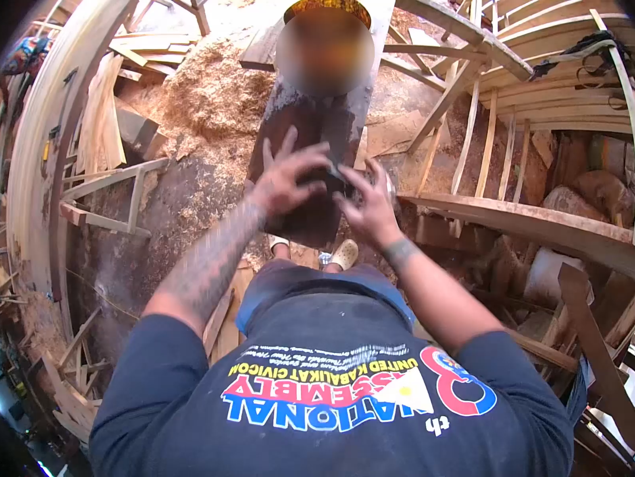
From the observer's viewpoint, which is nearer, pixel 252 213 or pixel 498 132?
pixel 252 213

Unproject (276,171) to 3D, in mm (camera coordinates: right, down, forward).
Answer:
(-79, -125, 447)

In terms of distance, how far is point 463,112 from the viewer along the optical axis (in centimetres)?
149.5

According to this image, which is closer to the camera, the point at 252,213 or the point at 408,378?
the point at 408,378

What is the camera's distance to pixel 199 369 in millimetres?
224

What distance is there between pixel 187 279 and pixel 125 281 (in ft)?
6.31

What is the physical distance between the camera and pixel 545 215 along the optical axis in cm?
50.7

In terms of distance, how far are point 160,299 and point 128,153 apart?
143.7cm

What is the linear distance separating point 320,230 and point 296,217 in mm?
57

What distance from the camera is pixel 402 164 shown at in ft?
4.78

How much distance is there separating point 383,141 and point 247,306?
127.2 cm

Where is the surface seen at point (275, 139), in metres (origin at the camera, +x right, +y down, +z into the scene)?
(-0.094, -0.217, 0.504)

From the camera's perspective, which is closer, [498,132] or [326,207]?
[326,207]

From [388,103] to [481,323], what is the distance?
4.979 feet

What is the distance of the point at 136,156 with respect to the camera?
4.018 ft

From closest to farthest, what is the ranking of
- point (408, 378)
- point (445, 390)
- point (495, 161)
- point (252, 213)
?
point (445, 390) → point (408, 378) → point (252, 213) → point (495, 161)

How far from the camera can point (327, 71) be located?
0.48 metres

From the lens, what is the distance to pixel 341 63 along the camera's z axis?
0.47m

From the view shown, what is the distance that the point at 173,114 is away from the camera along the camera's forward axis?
1397 millimetres

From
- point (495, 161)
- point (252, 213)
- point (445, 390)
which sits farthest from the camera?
point (495, 161)

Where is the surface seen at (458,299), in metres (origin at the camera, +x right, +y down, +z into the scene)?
(0.231, 0.099, 0.345)

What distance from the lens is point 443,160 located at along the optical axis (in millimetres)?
1507

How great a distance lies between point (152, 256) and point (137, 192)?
21.20 inches
